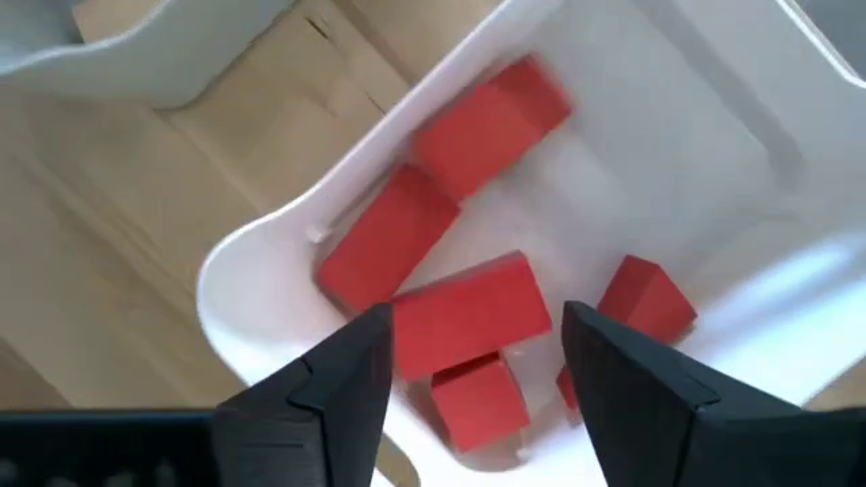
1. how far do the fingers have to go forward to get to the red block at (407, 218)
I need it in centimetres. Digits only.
7.3
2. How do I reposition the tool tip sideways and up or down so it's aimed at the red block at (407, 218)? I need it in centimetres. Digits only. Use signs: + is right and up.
-2.4, +0.4
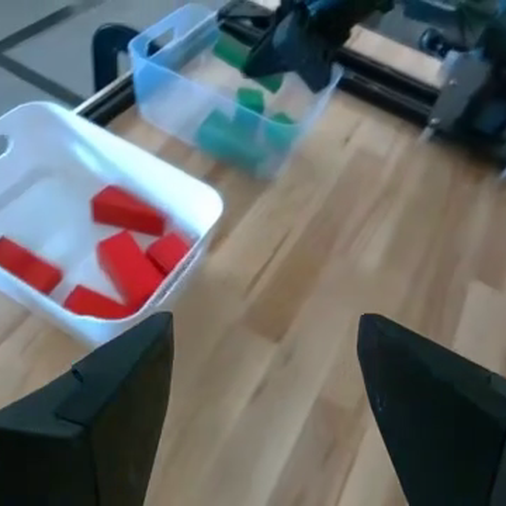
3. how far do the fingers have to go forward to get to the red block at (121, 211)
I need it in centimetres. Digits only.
29.1
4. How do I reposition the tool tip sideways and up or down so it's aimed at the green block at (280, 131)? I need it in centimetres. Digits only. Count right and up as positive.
+3.4, +2.1
